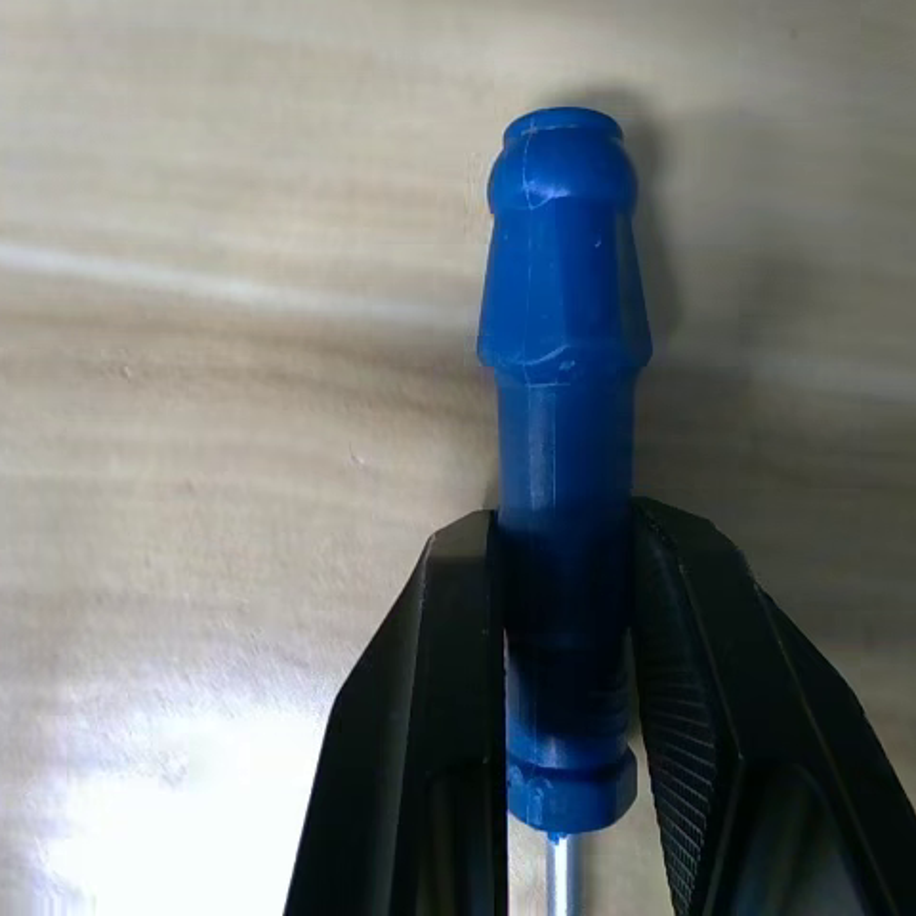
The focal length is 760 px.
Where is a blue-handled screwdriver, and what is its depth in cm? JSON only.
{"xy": [565, 573], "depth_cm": 8.7}
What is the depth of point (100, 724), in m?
0.11
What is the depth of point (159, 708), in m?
0.11
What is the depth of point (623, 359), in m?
0.09
